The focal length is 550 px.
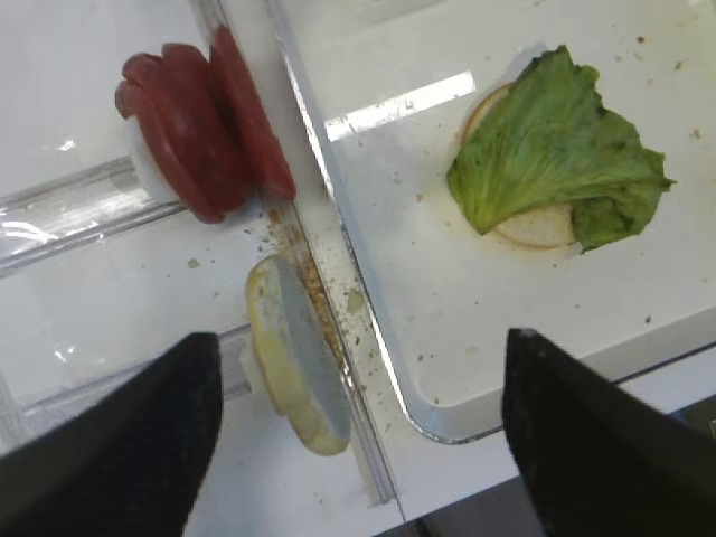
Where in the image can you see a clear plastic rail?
(67, 218)

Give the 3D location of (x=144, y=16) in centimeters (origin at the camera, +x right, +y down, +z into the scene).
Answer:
(-11.1, -11.7, 28.7)

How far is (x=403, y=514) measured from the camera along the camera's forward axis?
30.4cm

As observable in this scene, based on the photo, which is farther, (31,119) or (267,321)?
(31,119)

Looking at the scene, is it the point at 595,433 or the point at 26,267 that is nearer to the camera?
the point at 595,433

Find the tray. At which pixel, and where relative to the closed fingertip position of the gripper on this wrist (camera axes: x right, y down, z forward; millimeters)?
(470, 370), offset (60, 43, 183)

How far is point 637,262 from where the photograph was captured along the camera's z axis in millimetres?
311

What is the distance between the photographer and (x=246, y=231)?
293 millimetres

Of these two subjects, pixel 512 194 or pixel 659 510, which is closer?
pixel 659 510

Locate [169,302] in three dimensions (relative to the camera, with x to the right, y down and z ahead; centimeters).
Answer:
(-10.0, 3.2, 29.0)

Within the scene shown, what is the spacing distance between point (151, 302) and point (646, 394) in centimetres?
28.0

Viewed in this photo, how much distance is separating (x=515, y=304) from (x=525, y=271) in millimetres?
19

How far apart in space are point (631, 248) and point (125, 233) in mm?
276

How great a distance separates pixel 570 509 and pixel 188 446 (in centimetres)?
6.7

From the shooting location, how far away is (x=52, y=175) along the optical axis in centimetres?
28.3

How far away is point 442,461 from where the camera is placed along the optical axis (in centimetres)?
30.6

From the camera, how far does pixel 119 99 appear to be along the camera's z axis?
24.8 centimetres

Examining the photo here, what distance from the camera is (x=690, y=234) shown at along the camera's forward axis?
0.314m

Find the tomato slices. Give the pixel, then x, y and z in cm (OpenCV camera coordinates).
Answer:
(203, 128), at (-6.7, -4.9, 23.6)

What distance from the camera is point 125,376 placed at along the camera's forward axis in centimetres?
28.9
